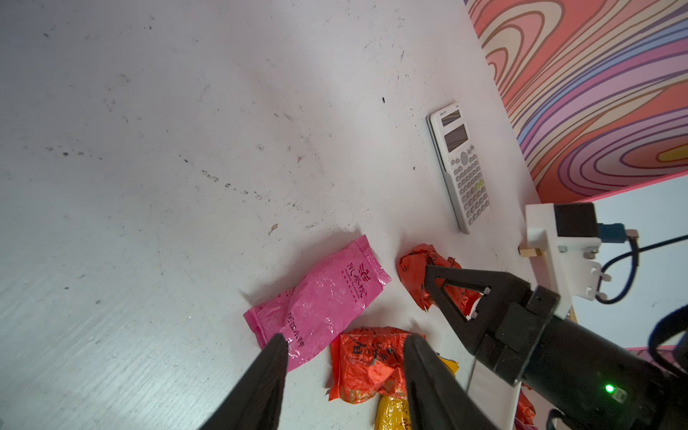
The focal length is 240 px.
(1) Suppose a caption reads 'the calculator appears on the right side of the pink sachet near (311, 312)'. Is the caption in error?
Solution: No
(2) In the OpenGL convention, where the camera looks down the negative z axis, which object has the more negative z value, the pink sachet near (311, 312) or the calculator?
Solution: The calculator
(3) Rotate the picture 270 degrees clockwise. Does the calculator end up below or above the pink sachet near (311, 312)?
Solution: Above
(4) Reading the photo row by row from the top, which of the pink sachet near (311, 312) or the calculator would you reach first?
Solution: The calculator
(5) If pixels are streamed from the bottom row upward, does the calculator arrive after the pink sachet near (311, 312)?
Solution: Yes
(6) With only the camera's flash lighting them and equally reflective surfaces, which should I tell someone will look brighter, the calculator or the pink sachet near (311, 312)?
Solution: The pink sachet
